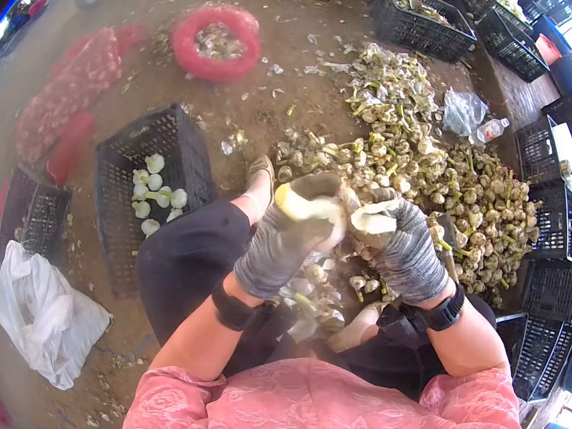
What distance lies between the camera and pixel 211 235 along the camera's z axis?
33.9 cm

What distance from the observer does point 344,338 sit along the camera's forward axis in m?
0.56

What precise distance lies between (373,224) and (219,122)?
67.1 centimetres

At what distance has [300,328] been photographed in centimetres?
61.7

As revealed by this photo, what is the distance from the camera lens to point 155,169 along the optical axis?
64.4cm

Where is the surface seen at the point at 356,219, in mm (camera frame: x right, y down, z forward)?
(60, 4, 205)

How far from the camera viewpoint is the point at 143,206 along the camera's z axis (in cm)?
62.6

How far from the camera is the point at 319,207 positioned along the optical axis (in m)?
0.22

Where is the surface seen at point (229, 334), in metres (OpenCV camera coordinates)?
(-0.070, 0.140, 0.260)

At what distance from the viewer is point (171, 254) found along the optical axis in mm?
283

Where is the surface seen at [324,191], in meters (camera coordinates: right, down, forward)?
(0.036, -0.022, 0.230)

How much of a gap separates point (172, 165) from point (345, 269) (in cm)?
61.8

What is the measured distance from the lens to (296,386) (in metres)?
0.25

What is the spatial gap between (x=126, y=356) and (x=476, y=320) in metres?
0.92

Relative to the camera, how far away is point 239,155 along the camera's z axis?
2.325 ft
